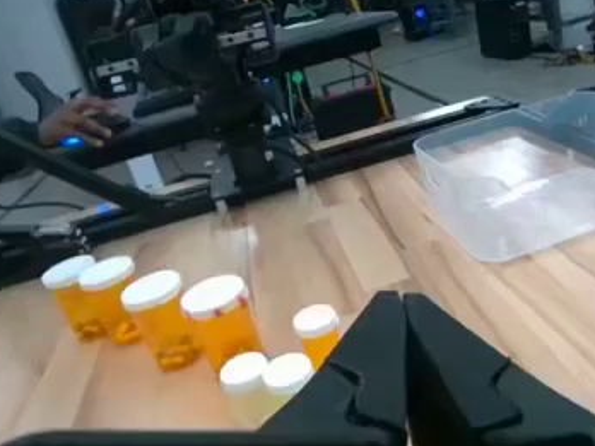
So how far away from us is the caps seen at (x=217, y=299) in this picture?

38.0 cm

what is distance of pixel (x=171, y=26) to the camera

55.6 cm

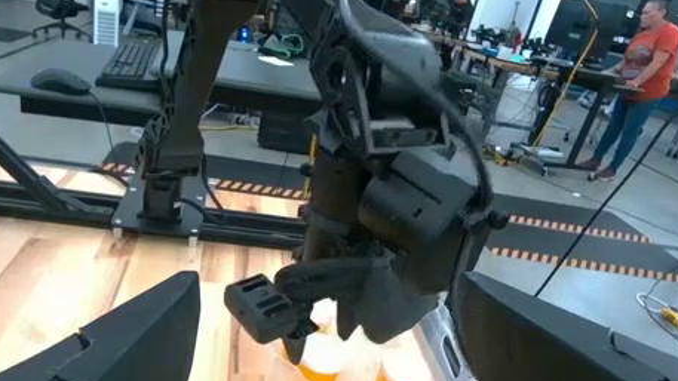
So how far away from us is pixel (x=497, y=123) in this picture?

498.9 cm

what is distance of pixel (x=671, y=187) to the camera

482.7 cm

